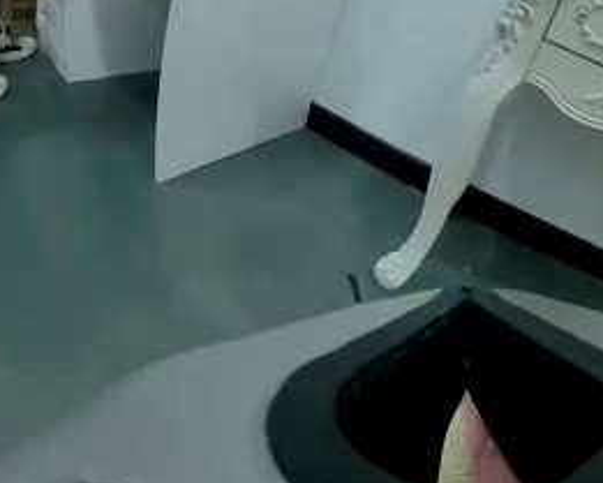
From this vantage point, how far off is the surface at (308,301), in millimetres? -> 755 millimetres
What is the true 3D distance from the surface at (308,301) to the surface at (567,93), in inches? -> 24.5 inches
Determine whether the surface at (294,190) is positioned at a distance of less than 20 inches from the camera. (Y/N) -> N
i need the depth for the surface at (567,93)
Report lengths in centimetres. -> 37.5 centimetres
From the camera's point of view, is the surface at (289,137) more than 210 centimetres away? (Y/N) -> N
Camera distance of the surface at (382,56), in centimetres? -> 95.3 centimetres
